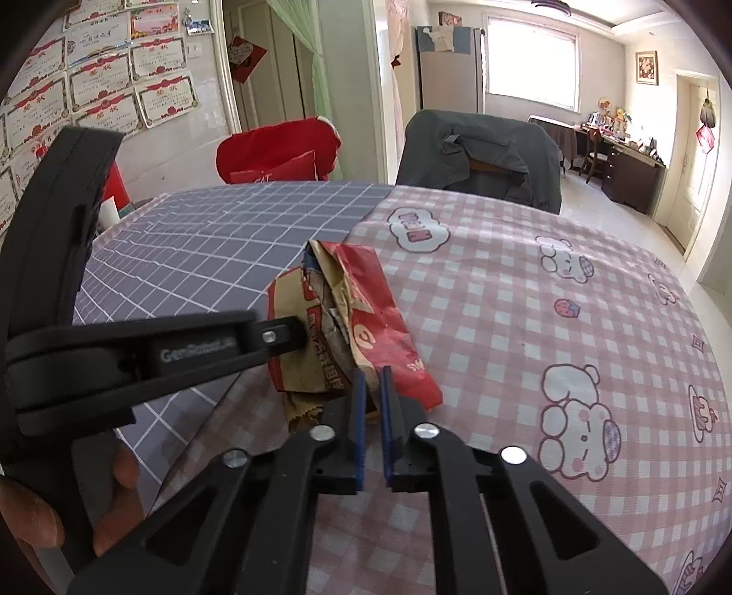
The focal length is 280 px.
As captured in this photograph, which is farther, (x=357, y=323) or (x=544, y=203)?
(x=544, y=203)

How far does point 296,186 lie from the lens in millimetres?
417

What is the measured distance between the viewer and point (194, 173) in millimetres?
938

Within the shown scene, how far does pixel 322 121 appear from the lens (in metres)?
0.688

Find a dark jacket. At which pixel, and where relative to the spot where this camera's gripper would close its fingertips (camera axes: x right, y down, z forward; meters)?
(481, 156), offset (0.348, -0.503, 0.605)

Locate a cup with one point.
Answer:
(110, 213)

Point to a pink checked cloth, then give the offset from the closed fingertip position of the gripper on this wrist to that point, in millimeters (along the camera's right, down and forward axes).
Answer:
[572,330], offset (151, -19, 40)

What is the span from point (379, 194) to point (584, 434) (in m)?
0.347

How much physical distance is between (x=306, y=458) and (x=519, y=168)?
2.916 ft

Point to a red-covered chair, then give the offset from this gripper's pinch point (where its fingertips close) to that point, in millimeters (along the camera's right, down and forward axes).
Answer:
[279,151], offset (-285, -531, 641)

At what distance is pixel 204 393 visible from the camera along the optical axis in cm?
15.9

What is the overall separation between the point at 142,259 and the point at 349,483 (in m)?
0.433

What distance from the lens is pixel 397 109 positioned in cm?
186.4

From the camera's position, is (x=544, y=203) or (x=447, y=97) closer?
(x=544, y=203)

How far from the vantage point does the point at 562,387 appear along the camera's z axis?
0.140 meters

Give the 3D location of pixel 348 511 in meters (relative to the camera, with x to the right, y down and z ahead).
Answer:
(-0.010, 0.097, 0.108)

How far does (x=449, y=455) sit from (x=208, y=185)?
1351 millimetres

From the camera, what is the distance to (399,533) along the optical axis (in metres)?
0.097

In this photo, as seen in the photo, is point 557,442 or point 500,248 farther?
point 500,248

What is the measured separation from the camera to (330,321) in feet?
0.426

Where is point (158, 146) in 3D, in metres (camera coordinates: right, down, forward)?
(-0.799, -0.609, 0.716)
